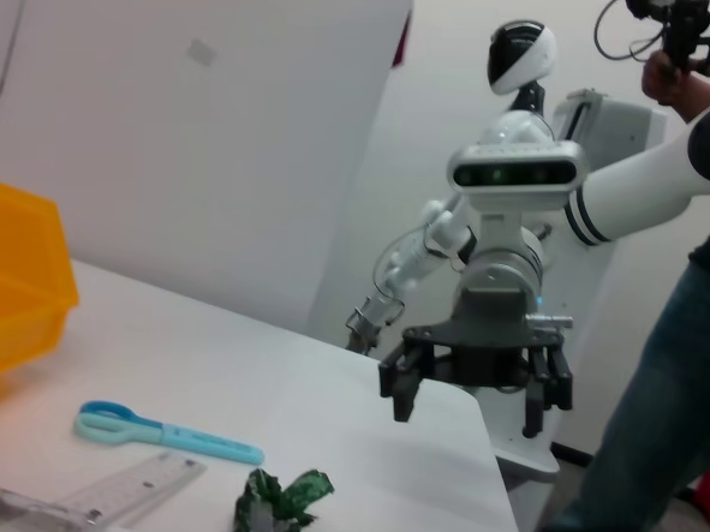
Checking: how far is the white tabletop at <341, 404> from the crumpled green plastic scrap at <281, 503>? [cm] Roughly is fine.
25
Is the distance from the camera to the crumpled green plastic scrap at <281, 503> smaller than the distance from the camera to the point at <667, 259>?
yes
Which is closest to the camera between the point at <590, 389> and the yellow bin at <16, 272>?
yellow bin at <16, 272>
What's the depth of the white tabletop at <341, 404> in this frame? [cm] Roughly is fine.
66
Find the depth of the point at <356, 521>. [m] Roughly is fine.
0.47
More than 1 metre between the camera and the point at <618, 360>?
yes
